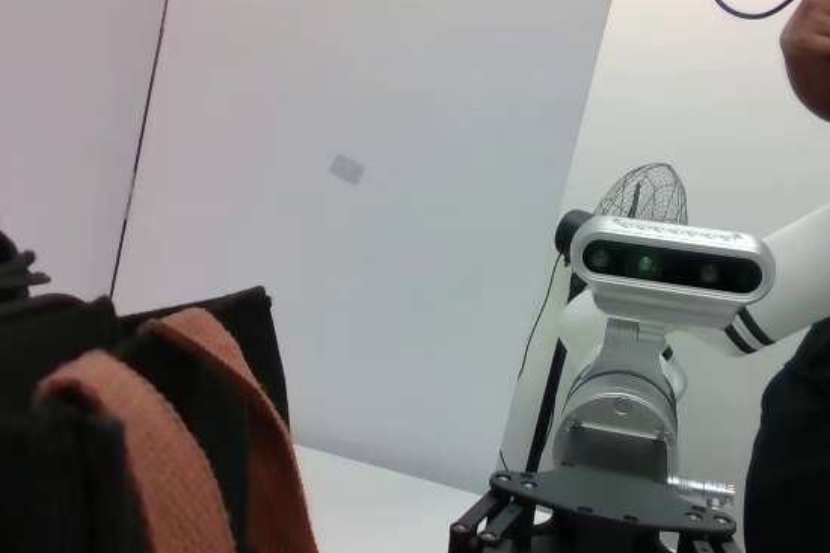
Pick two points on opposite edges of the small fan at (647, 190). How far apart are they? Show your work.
Real span ~ 16.6 cm
Endpoints: (611, 187), (685, 195)
Span in pixels = sqrt((685 - 611)**2 + (195 - 187)**2) = 74 px
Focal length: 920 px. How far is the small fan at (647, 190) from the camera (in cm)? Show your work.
Depth = focal length * real span / span in pixels = 920 * 16.6 / 74 = 206.4 cm
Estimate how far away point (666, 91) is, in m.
2.08
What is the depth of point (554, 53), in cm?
81.1
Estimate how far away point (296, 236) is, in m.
0.86
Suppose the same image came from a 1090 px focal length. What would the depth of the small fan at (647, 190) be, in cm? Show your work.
Depth = focal length * real span / span in pixels = 1090 * 16.6 / 74 = 244.5 cm
